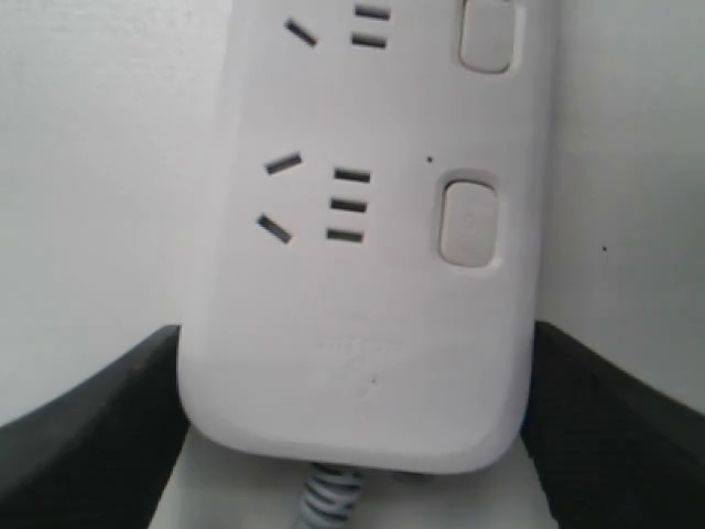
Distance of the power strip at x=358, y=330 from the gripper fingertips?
I estimate 2.4 centimetres.
